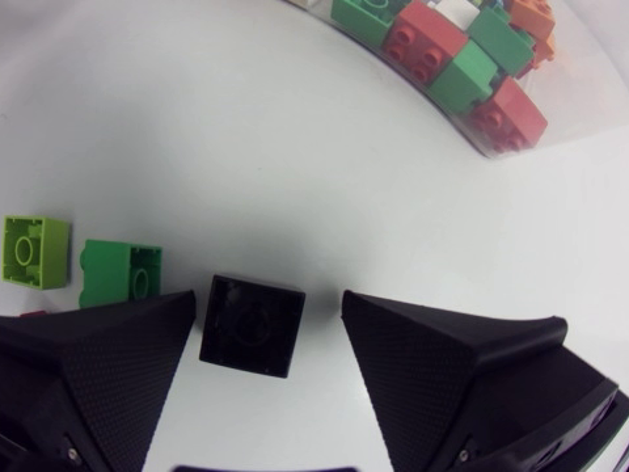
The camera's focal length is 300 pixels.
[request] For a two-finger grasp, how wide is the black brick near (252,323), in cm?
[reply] 3.1 centimetres.
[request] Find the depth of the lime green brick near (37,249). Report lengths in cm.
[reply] 10.4 centimetres.
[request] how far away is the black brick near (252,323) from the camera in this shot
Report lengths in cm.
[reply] 9.7 centimetres.
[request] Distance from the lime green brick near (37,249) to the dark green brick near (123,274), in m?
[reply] 0.059 metres.
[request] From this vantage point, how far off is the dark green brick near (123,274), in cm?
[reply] 8.9 centimetres.
